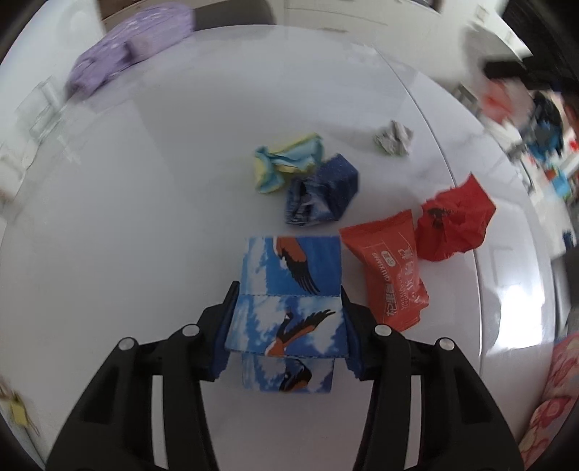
Would the grey paper ball need a longer hook than the orange snack wrapper @ (389, 275) to pull it in to the camera? -> yes
Starting at the camera, which would the arm touch after the shorter straight move, the grey paper ball or the orange snack wrapper @ (389, 275)? -> the orange snack wrapper
If I pad the canvas so the grey paper ball ends up centred, which side needs no padding, left or right? -> left
